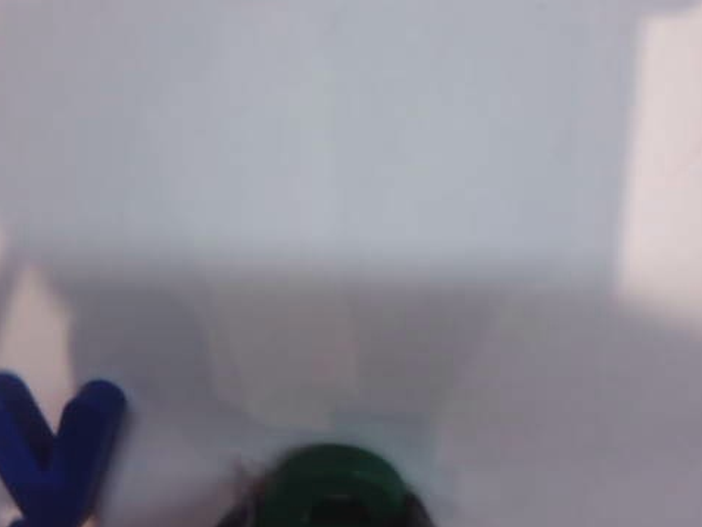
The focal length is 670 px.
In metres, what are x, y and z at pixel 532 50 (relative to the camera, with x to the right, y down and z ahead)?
(0.022, -0.026, 0.080)

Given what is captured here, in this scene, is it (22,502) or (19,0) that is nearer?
(19,0)

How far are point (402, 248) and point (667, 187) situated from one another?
35 mm

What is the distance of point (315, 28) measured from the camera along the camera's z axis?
0.272 feet

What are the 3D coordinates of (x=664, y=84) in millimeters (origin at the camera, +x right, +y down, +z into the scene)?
(38, -22, 79)

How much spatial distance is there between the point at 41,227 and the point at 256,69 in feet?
0.128

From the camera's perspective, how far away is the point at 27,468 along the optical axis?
0.106 meters

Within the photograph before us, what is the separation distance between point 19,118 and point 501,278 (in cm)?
6.8

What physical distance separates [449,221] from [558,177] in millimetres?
15

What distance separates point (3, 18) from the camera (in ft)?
0.289

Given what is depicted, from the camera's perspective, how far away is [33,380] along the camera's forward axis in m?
0.106

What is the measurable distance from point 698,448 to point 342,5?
0.257ft

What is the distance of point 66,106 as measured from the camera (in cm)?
9.1

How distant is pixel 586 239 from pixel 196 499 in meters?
0.073

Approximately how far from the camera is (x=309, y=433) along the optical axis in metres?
0.103

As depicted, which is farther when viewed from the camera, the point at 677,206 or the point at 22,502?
the point at 22,502

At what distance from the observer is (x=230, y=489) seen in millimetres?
108

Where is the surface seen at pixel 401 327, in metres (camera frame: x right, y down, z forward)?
(0.007, 0.009, 0.095)

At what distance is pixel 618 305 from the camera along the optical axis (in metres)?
0.089

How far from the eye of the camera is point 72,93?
0.090m

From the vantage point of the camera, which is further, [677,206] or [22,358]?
[22,358]
